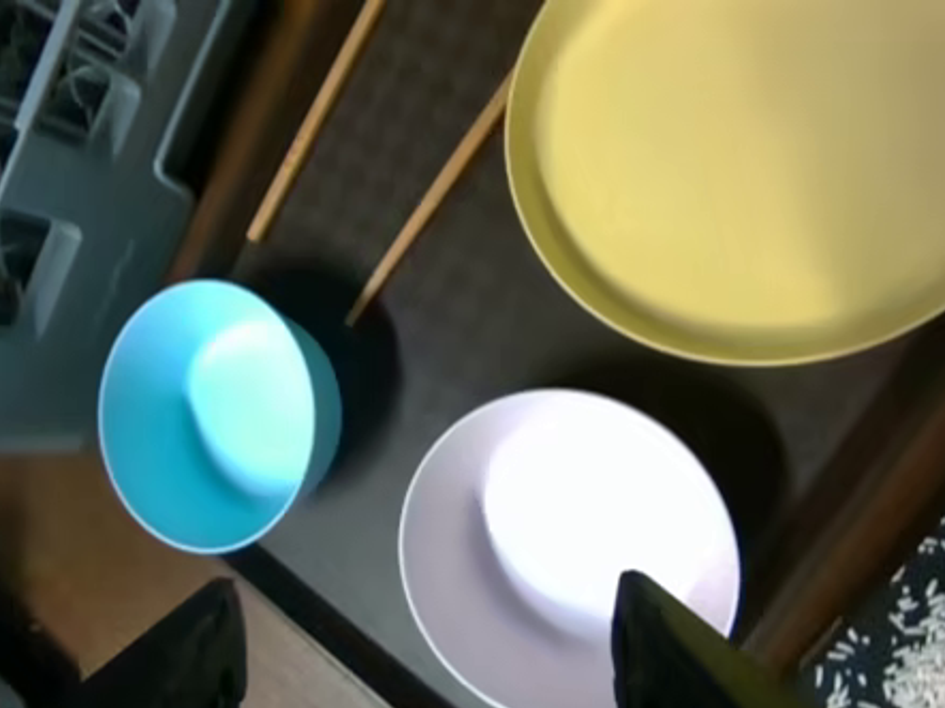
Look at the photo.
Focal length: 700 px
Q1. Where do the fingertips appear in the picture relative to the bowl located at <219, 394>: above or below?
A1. Below.

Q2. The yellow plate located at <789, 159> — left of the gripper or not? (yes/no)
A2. No.

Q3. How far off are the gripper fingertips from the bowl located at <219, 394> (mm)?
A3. 279 millimetres.

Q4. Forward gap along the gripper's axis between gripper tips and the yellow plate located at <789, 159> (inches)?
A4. 7.8 inches.

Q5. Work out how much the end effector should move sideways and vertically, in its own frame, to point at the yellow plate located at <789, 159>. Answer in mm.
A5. Right: 138 millimetres and up: 40 millimetres.

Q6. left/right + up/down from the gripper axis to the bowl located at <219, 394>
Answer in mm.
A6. Left: 102 millimetres and down: 82 millimetres.

